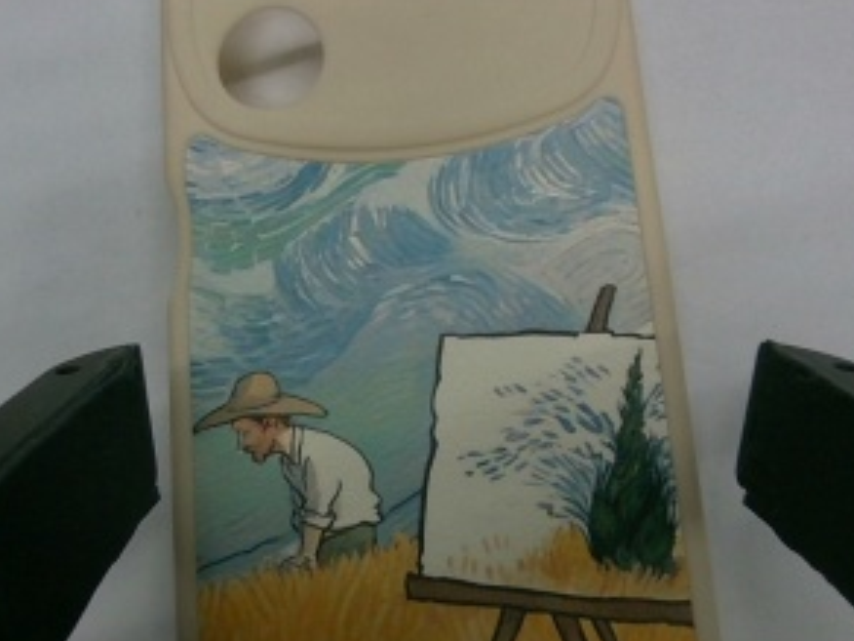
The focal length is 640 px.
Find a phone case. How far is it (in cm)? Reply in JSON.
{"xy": [419, 335], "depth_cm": 10.4}
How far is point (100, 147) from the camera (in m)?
0.119
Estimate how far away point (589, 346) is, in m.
0.103
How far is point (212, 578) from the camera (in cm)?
10.0
